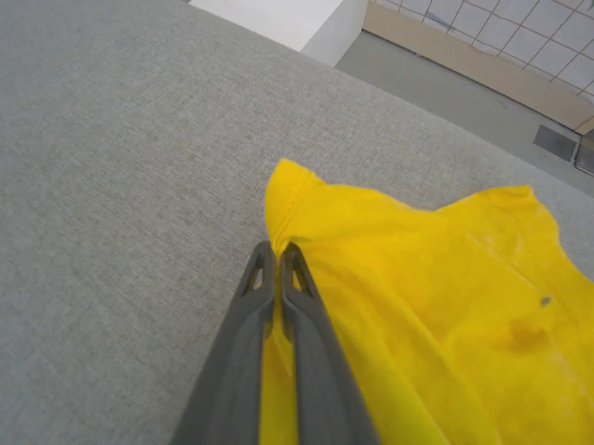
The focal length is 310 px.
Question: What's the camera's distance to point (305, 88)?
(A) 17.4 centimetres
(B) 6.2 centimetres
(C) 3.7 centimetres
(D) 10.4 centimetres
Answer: A

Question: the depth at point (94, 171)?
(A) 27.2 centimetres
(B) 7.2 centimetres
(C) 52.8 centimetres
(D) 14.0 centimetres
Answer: D

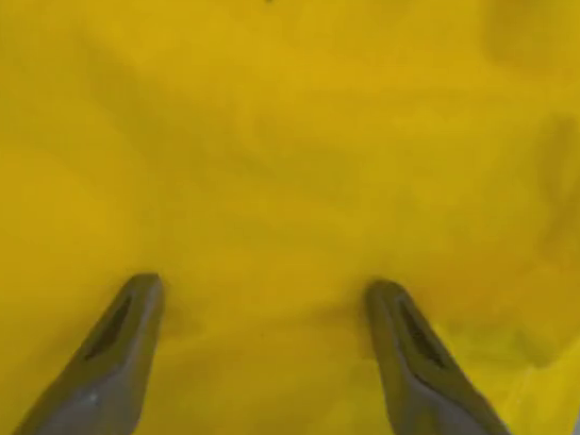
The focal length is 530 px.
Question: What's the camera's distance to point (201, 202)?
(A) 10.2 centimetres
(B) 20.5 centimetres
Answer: A

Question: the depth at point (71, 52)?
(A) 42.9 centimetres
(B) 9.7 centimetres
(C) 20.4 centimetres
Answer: B

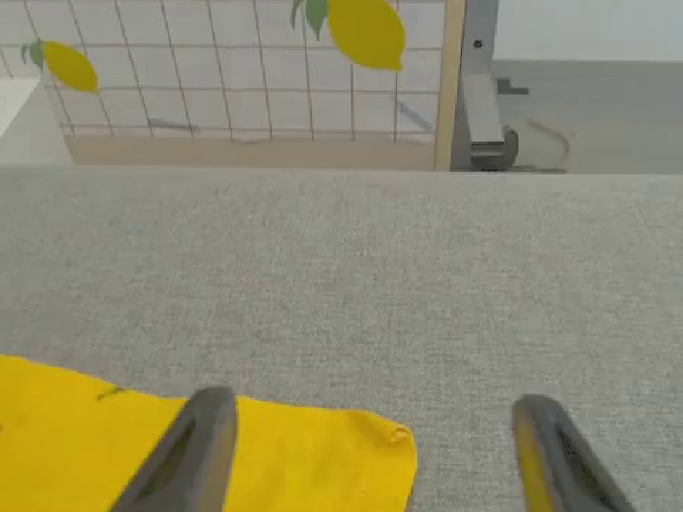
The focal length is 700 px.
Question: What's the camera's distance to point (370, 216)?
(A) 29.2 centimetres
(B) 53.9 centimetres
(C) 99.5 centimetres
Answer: A

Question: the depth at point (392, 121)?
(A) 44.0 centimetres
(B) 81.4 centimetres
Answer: B

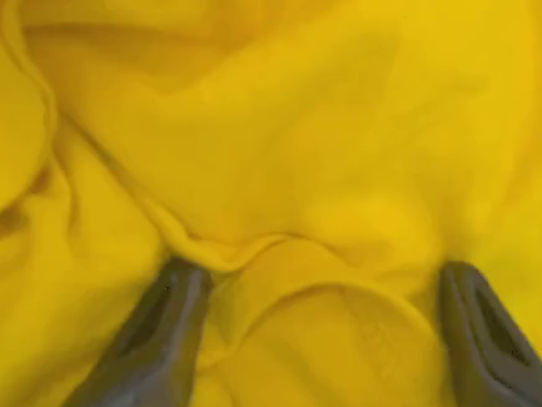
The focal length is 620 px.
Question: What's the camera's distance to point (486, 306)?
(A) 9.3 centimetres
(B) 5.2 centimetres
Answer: A

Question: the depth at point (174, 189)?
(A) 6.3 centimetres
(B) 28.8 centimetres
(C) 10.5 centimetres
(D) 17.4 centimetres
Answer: C

